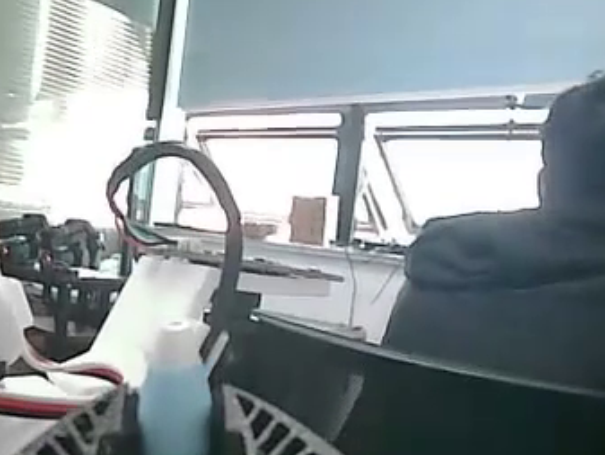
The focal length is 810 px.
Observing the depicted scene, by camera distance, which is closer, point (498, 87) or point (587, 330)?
point (587, 330)

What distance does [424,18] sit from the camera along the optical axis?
2778mm

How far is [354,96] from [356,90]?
19mm

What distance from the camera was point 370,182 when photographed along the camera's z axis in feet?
9.608

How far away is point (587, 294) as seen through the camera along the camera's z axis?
2.769 feet

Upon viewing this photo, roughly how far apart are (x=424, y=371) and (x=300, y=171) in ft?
7.948

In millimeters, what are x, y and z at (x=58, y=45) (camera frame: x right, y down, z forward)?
(-981, -730, 3242)

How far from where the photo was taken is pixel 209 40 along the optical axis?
3407mm

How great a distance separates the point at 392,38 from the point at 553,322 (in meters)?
2.140

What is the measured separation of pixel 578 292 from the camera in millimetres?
849

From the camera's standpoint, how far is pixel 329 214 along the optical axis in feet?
9.951

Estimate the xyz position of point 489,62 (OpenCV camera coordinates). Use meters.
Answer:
(0.575, -0.511, 2.631)

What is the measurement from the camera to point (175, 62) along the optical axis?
354.1 centimetres

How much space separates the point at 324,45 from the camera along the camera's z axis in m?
3.026

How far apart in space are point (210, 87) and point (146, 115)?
0.361 m

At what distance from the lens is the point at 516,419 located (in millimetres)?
738

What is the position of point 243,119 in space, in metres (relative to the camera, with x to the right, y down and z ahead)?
(-0.244, -0.442, 3.358)

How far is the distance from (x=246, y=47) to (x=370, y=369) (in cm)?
263.6

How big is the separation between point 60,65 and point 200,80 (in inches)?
22.66
